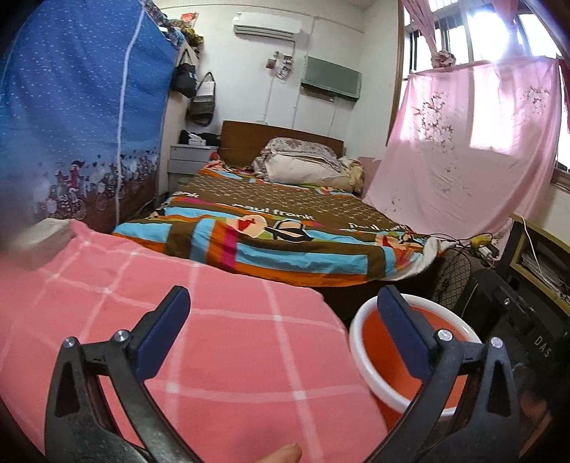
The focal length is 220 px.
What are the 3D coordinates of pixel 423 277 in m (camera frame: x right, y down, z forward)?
(0.531, 0.187, 0.675)

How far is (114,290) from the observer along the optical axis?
204 millimetres

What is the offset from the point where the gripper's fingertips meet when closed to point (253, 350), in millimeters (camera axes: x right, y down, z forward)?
(-27, 86, 60)

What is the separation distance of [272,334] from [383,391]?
5.85 inches

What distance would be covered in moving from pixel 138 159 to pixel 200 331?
1.386 m

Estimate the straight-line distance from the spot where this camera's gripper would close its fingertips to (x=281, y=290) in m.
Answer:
0.188

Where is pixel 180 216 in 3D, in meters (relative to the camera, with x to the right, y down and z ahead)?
(-0.363, -0.038, 0.739)

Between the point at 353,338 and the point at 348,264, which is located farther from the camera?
the point at 348,264

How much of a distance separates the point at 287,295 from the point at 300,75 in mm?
2660

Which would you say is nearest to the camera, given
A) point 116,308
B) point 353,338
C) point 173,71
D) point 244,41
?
point 116,308

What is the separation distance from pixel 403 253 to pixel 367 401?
0.628 metres

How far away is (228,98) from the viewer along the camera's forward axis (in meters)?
2.170

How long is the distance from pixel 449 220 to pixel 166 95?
2.197 meters

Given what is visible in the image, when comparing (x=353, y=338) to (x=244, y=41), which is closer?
(x=353, y=338)

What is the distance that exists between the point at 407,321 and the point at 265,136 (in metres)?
2.442

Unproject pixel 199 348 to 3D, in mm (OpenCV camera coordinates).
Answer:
(-76, 113, 173)

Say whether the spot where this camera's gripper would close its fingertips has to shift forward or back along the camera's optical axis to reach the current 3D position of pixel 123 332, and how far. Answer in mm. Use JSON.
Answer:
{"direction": "back", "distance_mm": 68}

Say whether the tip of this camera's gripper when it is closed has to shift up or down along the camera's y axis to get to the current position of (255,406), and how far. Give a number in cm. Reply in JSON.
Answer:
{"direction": "down", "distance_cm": 11.0}

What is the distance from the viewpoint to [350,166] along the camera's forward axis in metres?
2.099

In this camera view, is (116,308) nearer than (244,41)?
Yes

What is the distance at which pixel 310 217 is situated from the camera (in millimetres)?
1078

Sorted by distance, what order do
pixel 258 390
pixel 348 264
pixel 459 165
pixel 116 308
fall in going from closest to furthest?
1. pixel 258 390
2. pixel 116 308
3. pixel 348 264
4. pixel 459 165

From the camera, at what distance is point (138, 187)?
1.247 metres

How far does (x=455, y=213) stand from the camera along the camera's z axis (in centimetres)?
93.6

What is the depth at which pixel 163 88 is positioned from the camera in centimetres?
126.3

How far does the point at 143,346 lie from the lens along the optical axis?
0.194 feet

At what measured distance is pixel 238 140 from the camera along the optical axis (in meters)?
2.246
